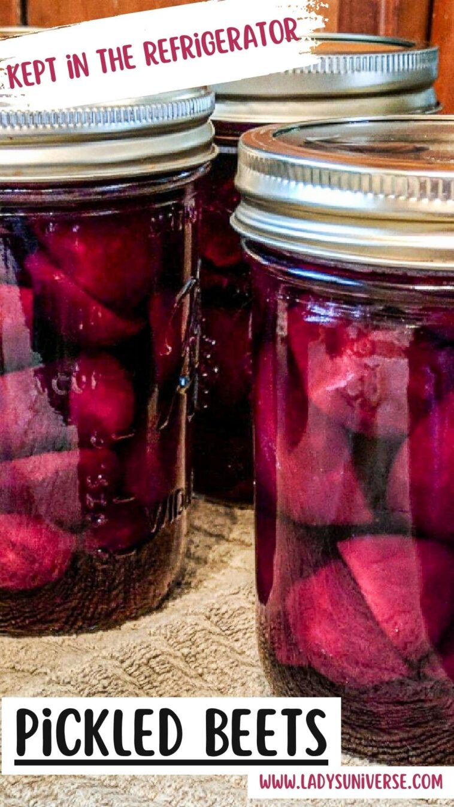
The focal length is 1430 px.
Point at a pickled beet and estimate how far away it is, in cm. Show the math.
Pixel: (354, 373)
Endpoints: (289, 313), (409, 423)
Size in pixels = sqrt((409 - 289)^2 + (423 - 313)^2) = 163 px
Actual size ≈ 3.4 cm
Depth = focal length * actual size / size in pixels = 1430 * 3.4 / 163 = 29.8 cm
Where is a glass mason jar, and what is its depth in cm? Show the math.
Pixel: (220, 248)
Endpoints: (194, 487), (343, 35)
Size in pixels = sqrt((343 - 194)^2 + (487 - 35)^2) = 476 px
Actual size ≈ 13.1 cm
Depth = focal length * actual size / size in pixels = 1430 * 13.1 / 476 = 39.4 cm
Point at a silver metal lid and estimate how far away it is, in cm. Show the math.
Pixel: (338, 82)
Endpoints: (215, 105), (437, 64)
Size in pixels = sqrt((437 - 215)^2 + (105 - 64)^2) = 226 px
Actual size ≈ 5.9 cm
Depth = focal length * actual size / size in pixels = 1430 * 5.9 / 226 = 37.3 cm
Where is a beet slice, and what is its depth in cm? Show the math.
Pixel: (301, 452)
Endpoints: (257, 357), (337, 524)
Size in pixels = sqrt((337 - 257)^2 + (524 - 357)^2) = 185 px
Actual size ≈ 4.1 cm
Depth = focal length * actual size / size in pixels = 1430 * 4.1 / 185 = 31.7 cm
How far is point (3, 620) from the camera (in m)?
0.361
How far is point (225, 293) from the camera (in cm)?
39.8
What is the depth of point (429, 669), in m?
0.310
